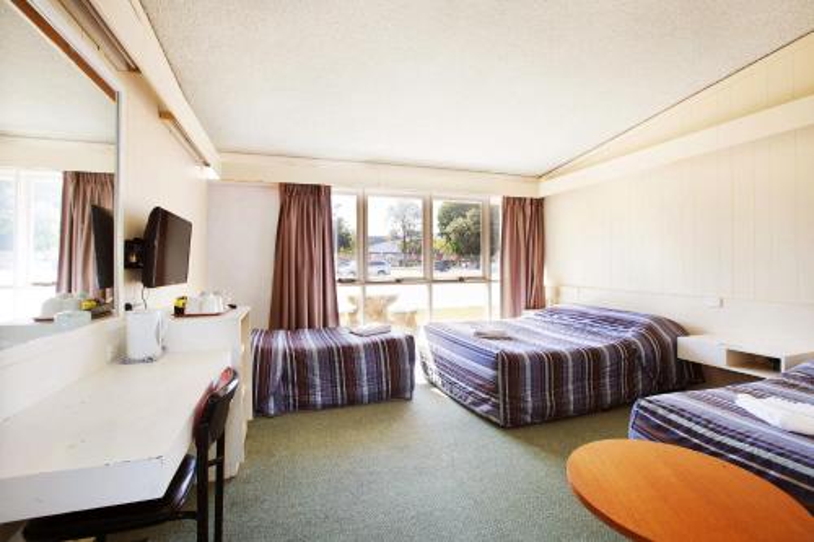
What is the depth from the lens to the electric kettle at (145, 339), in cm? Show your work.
Edges: (145, 309), (145, 361)
Real size across the line of sight ≈ 23.6 cm
Size in pixels = 361 − 309 = 52 px
Focal length ≈ 400 px
Distance = focal length × real size / size in pixels = 400 × 23.6 / 52 = 181.5 cm
